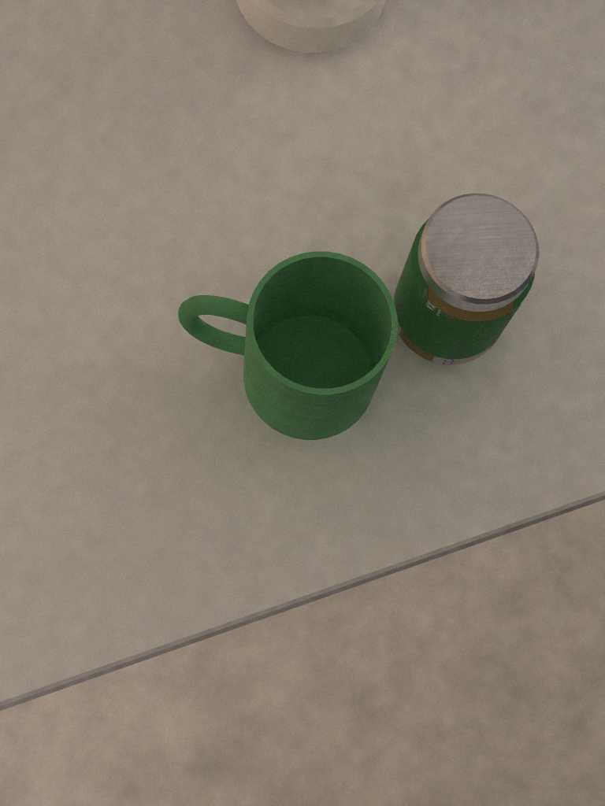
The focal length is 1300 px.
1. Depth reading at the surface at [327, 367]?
Approx. 71.5 centimeters.
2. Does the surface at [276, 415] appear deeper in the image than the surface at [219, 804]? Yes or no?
No.
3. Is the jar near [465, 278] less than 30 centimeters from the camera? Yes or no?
No.
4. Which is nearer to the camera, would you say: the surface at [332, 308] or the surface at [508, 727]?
The surface at [332, 308].
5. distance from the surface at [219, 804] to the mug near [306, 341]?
Approx. 97.3 centimeters.
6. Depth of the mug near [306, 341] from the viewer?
Approx. 71.8 centimeters.
